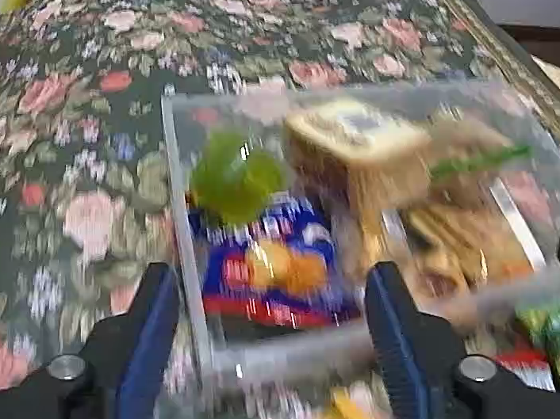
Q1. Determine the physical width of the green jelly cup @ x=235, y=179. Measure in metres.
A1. I'd estimate 0.045 metres.

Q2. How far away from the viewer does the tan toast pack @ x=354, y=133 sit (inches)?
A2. Depth: 10.5 inches.

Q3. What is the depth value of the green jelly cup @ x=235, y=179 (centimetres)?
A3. The camera is 25.5 centimetres from the green jelly cup @ x=235, y=179.

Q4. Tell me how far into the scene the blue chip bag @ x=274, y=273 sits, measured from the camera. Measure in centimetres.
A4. It's about 23.4 centimetres away.

